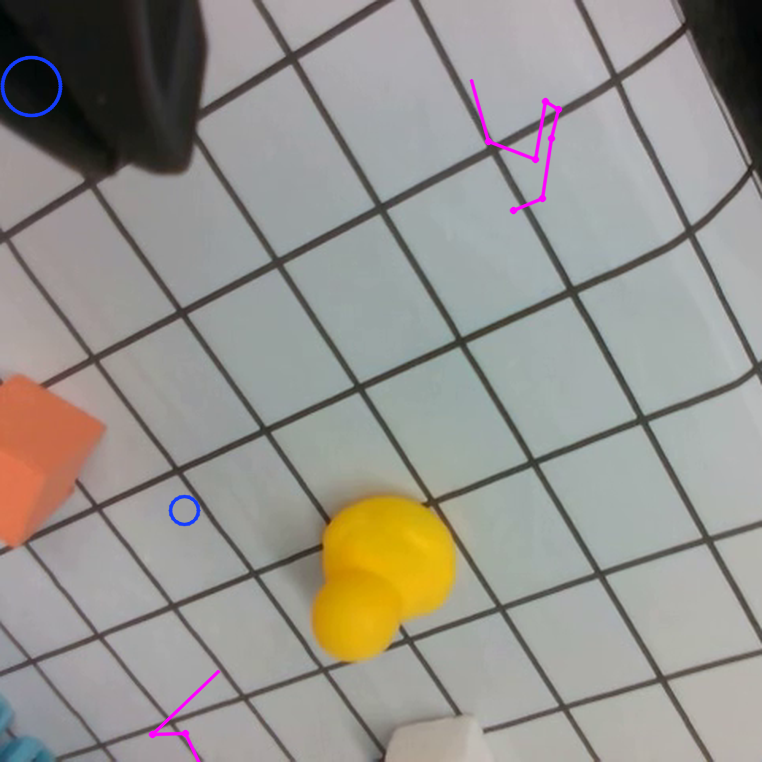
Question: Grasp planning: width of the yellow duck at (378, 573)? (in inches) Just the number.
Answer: 2.1

